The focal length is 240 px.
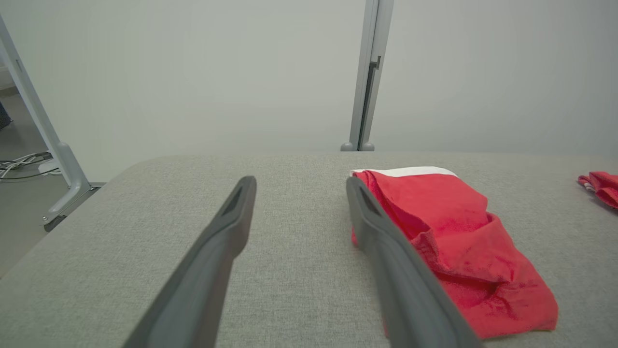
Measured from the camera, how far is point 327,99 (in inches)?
27.77

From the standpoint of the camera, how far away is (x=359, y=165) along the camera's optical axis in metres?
0.41

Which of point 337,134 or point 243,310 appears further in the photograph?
point 337,134

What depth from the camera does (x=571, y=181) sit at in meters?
0.37

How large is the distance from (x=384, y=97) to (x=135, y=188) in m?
0.64

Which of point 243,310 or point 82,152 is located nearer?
point 243,310

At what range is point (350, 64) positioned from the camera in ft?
2.14

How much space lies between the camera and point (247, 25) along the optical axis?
60.5cm

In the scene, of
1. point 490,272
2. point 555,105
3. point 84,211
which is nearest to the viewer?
point 490,272

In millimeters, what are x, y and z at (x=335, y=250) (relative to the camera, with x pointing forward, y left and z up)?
(254, -30, -89)

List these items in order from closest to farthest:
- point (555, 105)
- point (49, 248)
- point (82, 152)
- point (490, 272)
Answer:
1. point (490, 272)
2. point (49, 248)
3. point (555, 105)
4. point (82, 152)

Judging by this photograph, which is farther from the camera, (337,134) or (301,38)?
(337,134)

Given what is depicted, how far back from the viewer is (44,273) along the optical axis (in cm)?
23.8

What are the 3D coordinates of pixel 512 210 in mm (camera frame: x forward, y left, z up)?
(301, -267, -57)

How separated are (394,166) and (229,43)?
53.3 centimetres

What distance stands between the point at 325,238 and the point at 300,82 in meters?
0.52

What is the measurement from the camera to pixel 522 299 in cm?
18.2

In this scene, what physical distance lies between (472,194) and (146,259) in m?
0.36

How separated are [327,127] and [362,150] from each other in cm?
14.6

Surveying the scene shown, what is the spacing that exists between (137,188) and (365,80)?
0.60 metres

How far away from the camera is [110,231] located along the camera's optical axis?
287 mm

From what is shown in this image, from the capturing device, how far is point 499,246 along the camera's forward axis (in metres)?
0.20

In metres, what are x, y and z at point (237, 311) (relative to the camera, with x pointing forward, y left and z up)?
(0.204, 0.061, -0.125)
